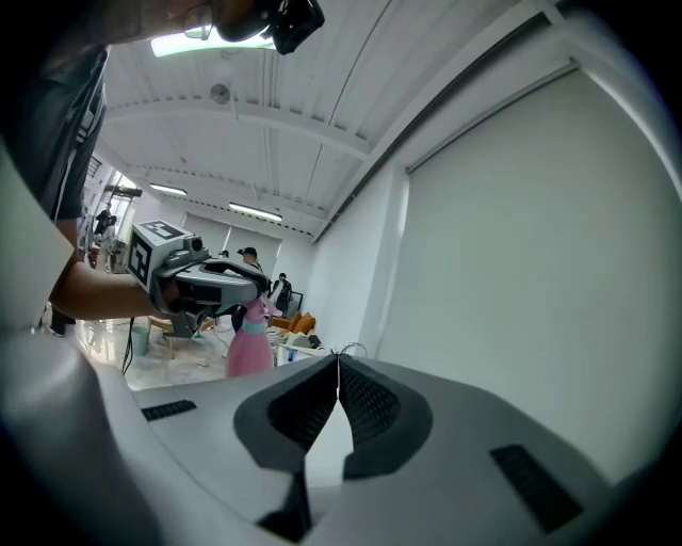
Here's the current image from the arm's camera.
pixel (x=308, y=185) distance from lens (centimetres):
234.6
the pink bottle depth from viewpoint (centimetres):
19.9
